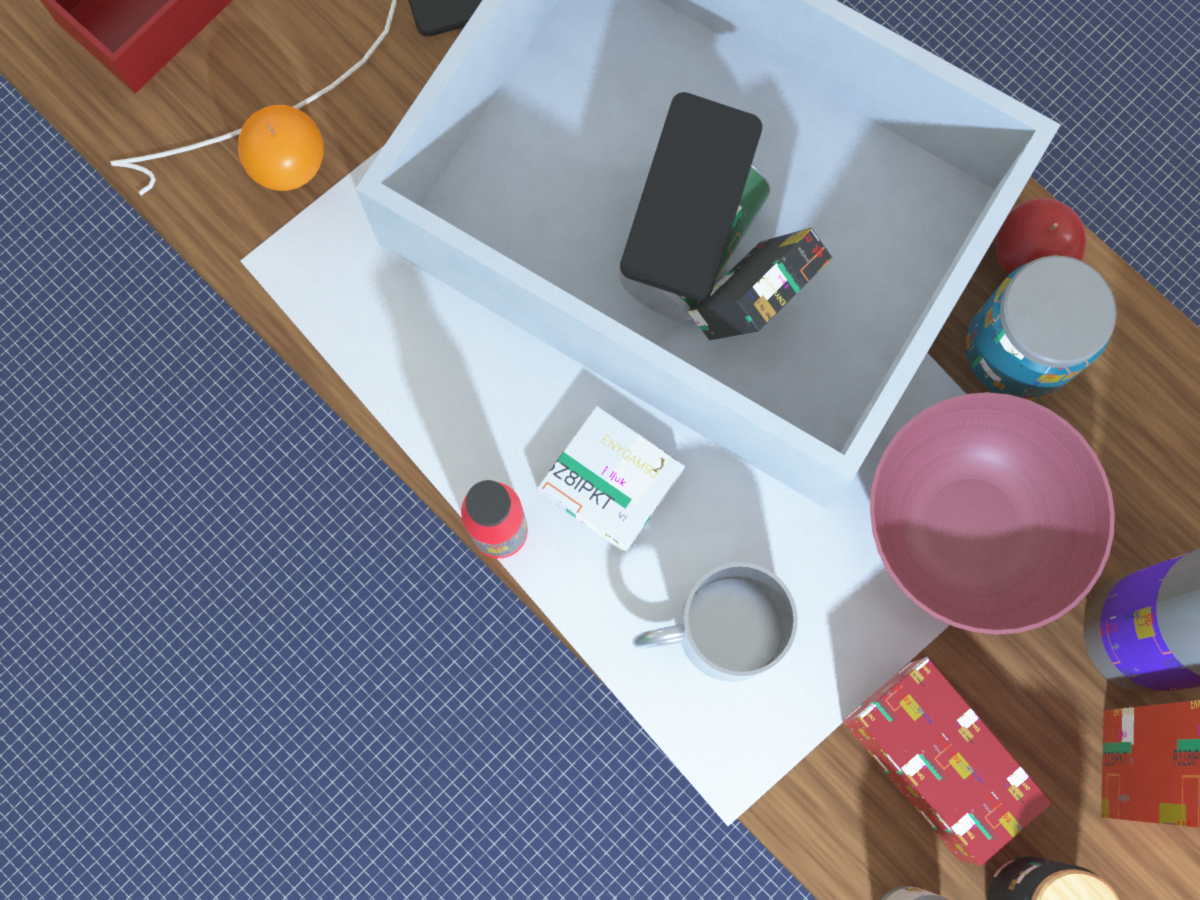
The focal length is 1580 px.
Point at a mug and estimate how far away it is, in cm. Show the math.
Position in the image: (732, 623)
Edges: (691, 662), (783, 582)
Span in pixels = √((783 - 691)² + (662 - 582)²) = 122 px
Actual span ≈ 8.6 cm
Distance = focal length × actual span / span in pixels = 1580 × 8.6 / 122 = 111.4 cm
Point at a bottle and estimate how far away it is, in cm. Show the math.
Position in the image: (494, 519)
Edges: (466, 528), (522, 509)
Span in pixels = √((522 - 466)² + (528 - 509)²) = 59 px
Actual span ≈ 4.0 cm
Distance = focal length × actual span / span in pixels = 1580 × 4.0 / 59 = 107.1 cm
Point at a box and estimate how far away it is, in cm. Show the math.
Position in the image: (610, 478)
Edges: (566, 447), (655, 509)
Span in pixels = √((655 - 566)² + (509 - 447)²) = 108 px
Actual span ≈ 8.1 cm
Distance = focal length × actual span / span in pixels = 1580 × 8.1 / 108 = 118.5 cm
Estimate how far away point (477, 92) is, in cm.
119.7
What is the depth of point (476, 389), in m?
1.200
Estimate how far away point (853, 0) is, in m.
2.133
